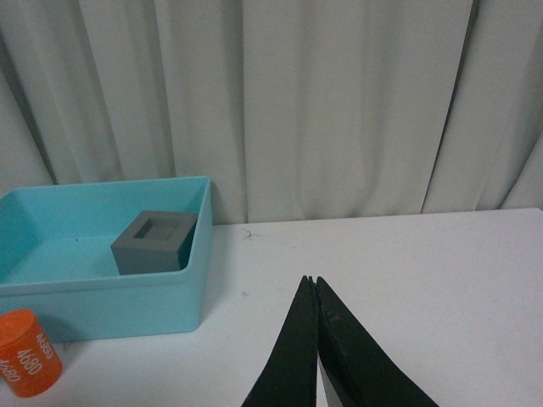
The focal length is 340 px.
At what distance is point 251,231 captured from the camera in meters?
0.597

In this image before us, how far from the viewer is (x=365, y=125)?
1.756 ft

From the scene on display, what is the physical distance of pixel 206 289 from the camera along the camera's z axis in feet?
1.573

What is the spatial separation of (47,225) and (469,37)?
72.0cm

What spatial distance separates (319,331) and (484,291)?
1.610ft

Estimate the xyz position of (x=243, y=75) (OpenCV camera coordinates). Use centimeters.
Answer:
(-3.9, -18.3, 46.5)

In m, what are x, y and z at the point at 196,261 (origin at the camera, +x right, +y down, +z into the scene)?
(-0.088, 0.063, 0.393)

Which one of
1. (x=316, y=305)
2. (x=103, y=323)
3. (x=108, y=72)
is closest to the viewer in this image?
(x=316, y=305)

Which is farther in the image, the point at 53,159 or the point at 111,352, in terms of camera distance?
the point at 53,159

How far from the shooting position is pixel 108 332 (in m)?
0.402

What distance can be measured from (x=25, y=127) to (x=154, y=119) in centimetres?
19.9

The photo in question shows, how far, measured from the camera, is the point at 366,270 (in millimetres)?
507

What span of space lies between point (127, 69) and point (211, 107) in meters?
0.122

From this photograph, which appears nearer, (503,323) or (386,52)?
(503,323)

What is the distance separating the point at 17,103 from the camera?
1.635 ft

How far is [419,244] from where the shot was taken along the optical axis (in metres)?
0.556

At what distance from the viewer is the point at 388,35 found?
462 mm
